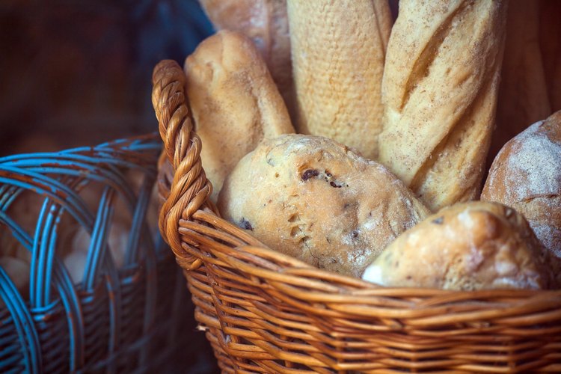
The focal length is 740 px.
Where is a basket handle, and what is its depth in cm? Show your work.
Pixel: (179, 157)
Edge pixels: (170, 60), (189, 269)
Size in pixels = √((189 - 170)² + (269 - 60)²) = 210 px
Real size ≈ 16.4 cm
Distance = focal length · real size / size in pixels = 740 · 16.4 / 210 = 57.8 cm
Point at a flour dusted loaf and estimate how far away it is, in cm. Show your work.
Pixel: (319, 202)
Edge pixels: (226, 181), (414, 224)
Size in pixels = √((414 - 226)² + (224 - 181)²) = 193 px
Real size ≈ 15.5 cm
Distance = focal length · real size / size in pixels = 740 · 15.5 / 193 = 59.4 cm
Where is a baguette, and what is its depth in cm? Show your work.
Pixel: (231, 102)
Edge pixels: (215, 200), (228, 31)
Size in pixels = √((228 - 215)² + (200 - 31)²) = 169 px
Real size ≈ 15.6 cm
Distance = focal length · real size / size in pixels = 740 · 15.6 / 169 = 68.3 cm
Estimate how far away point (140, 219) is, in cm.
71.4
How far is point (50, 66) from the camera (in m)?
0.88
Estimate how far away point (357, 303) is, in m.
0.48
